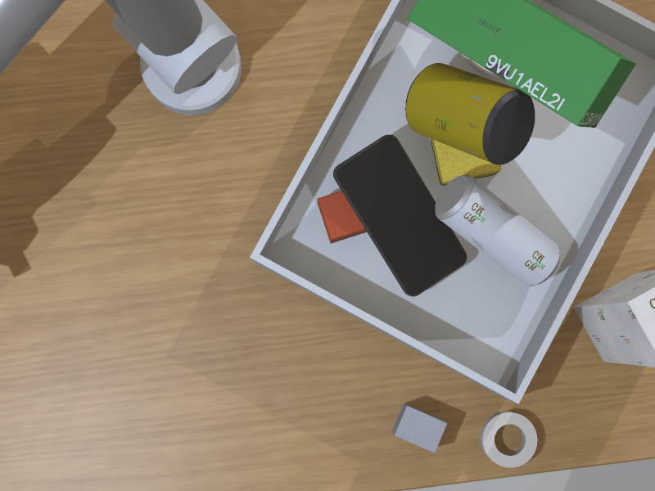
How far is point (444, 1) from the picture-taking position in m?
1.073

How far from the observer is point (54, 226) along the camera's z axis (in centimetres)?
118.4

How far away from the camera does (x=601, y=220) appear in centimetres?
114.1

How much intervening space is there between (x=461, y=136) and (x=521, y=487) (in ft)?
3.137

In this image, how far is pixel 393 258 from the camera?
3.722 ft

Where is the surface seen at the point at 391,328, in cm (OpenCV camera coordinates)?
(6.3, 8.2, 110.1)

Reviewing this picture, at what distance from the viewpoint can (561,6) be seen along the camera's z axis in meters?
1.190

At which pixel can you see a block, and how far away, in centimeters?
(419, 427), 112.4 centimeters

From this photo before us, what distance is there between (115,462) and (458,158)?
0.475 m

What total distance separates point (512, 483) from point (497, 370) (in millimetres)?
745

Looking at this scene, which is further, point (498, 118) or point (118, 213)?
point (118, 213)

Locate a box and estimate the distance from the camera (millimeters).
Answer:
[530,52], 1040 millimeters

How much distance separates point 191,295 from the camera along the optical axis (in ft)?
3.866

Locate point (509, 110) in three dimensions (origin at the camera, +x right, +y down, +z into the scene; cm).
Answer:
(17.0, -12.6, 104.7)

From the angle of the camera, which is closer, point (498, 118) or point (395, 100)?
point (498, 118)

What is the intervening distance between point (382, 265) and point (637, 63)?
0.347 metres

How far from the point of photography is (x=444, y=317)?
1.174 m

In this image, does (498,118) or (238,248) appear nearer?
(498,118)

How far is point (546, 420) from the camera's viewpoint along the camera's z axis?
1.169 m
